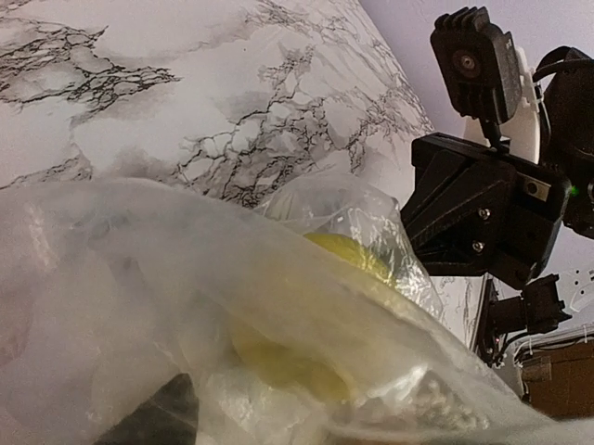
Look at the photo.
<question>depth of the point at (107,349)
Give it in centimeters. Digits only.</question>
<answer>10</answer>
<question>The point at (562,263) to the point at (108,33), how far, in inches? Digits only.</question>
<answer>33</answer>
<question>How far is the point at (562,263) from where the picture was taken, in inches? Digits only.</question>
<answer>22</answer>
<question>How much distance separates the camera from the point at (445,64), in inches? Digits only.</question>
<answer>5</answer>
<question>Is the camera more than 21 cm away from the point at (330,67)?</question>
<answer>Yes</answer>
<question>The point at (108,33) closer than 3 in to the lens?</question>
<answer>No</answer>
